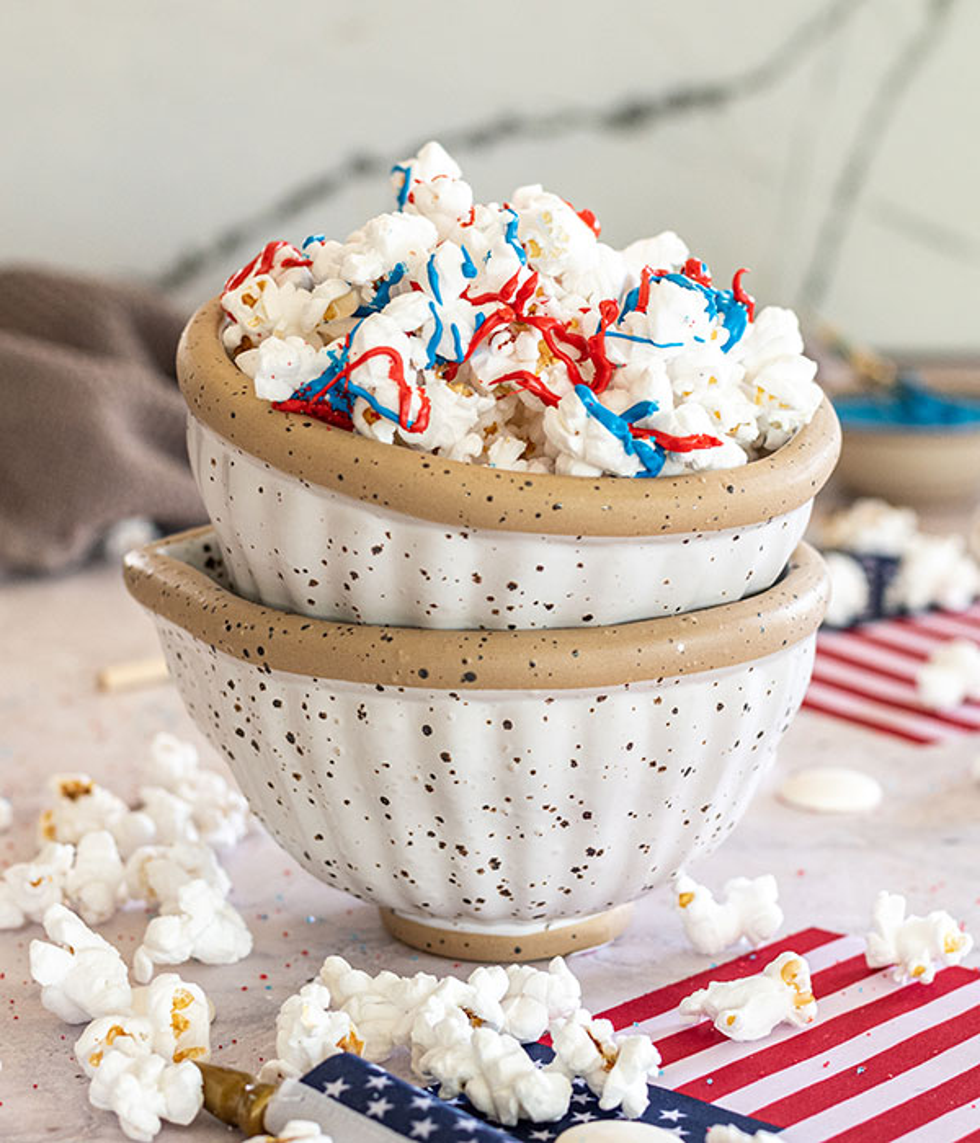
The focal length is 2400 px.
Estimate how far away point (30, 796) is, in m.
0.588
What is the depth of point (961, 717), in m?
0.648
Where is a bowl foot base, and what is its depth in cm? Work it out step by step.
Pixel: (505, 939)
Endpoints: (394, 936), (626, 926)
Size in pixels = √((626 - 394)² + (936 - 926)²) = 232 px
Real size ≈ 4.7 cm
Depth = focal length × real size / size in pixels = 2400 × 4.7 / 232 = 48.6 cm
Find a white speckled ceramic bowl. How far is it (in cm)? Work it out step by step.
Pixel: (489, 745)
Endpoints: (190, 711), (768, 764)
Size in pixels = √((768 - 190)² + (764 - 711)²) = 580 px
Real size ≈ 11.0 cm
Depth = focal length × real size / size in pixels = 2400 × 11.0 / 580 = 45.5 cm
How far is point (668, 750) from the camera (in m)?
0.453
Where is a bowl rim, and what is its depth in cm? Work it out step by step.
Pixel: (467, 649)
Endpoints: (129, 590), (810, 634)
Size in pixels = √((810 - 129)² + (634 - 590)²) = 682 px
Real size ≈ 12.6 cm
Depth = focal length × real size / size in pixels = 2400 × 12.6 / 682 = 44.3 cm
